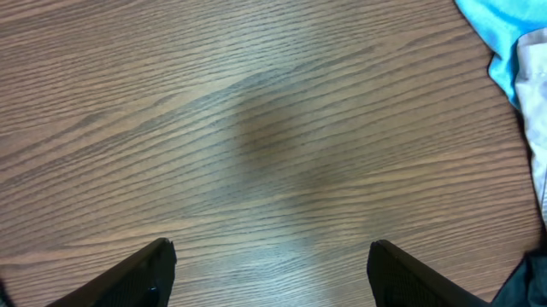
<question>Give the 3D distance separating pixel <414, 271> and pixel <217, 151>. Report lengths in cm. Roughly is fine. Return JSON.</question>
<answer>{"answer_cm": 22}</answer>
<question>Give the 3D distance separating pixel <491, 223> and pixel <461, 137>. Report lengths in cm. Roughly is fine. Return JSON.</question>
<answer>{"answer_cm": 10}</answer>
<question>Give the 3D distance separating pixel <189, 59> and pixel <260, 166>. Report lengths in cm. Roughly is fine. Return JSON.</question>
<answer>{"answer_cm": 12}</answer>
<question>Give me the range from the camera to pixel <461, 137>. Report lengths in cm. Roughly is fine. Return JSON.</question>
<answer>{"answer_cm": 27}</answer>
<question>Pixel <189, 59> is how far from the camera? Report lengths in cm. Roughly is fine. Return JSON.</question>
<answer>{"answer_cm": 25}</answer>
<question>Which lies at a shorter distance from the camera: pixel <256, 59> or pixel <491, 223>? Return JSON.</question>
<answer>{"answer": "pixel <256, 59>"}</answer>
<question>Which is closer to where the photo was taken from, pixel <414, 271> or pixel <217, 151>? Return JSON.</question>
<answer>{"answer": "pixel <414, 271>"}</answer>
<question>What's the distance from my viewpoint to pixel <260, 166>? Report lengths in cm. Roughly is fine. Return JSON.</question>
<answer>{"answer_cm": 27}</answer>
